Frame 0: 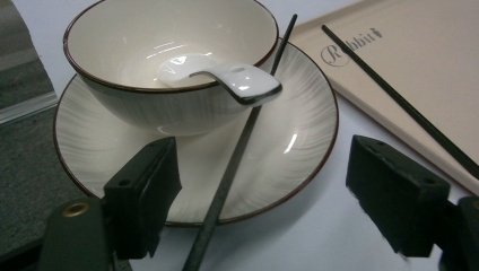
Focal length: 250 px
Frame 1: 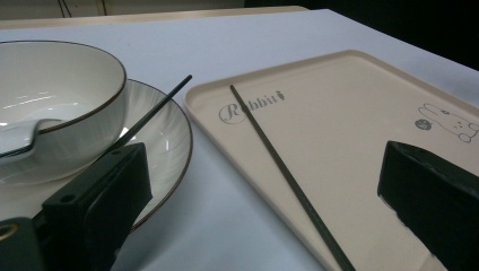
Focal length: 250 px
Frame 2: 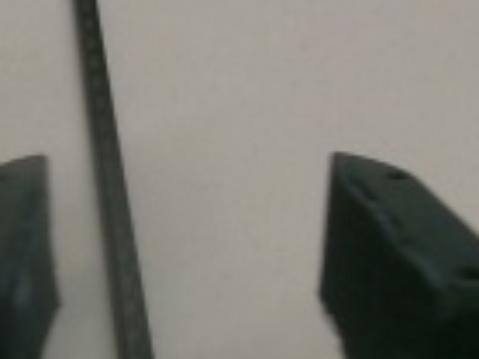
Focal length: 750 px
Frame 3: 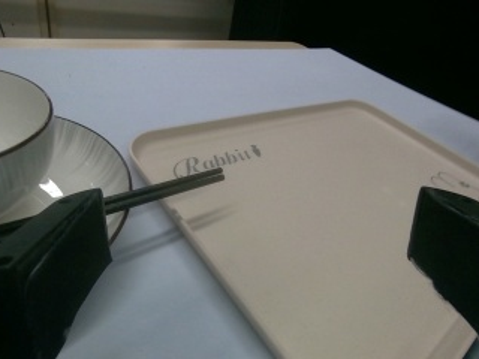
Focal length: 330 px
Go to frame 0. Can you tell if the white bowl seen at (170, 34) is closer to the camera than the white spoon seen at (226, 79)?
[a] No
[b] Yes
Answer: [a] No
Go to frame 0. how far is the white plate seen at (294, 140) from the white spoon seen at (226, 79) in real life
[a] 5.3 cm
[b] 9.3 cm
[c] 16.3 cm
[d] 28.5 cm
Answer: [b] 9.3 cm
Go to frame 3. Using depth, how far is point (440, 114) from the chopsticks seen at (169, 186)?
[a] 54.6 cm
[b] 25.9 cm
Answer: [a] 54.6 cm
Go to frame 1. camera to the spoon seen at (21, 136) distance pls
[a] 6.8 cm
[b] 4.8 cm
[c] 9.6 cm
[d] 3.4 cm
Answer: [c] 9.6 cm
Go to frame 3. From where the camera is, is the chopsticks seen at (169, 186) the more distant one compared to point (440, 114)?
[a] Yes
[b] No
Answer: [b] No
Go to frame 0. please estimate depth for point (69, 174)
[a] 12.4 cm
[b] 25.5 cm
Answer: [a] 12.4 cm
